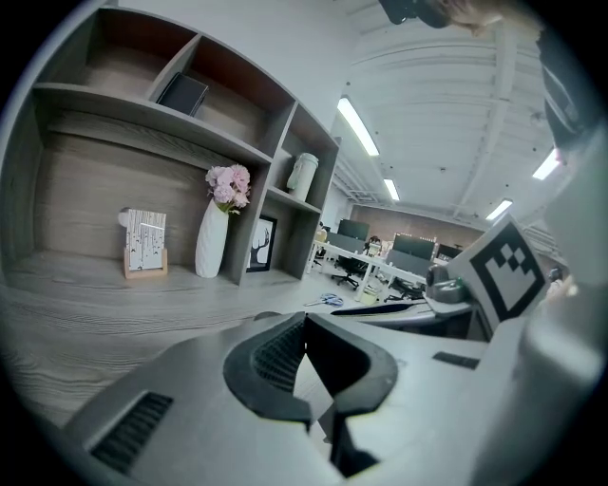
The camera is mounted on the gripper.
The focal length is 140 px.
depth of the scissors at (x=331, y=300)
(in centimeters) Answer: Close to 41.6 cm.
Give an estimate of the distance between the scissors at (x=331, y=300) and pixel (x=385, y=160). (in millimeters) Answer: Roughly 3422 mm in a straight line.
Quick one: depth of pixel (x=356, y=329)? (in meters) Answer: Estimated at 0.074 m.
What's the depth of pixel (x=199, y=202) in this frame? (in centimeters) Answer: It's roughly 34.1 cm from the lens.
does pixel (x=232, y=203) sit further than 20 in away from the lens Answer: Nope.
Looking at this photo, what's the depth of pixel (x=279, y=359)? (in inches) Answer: Close to 2.8 in.
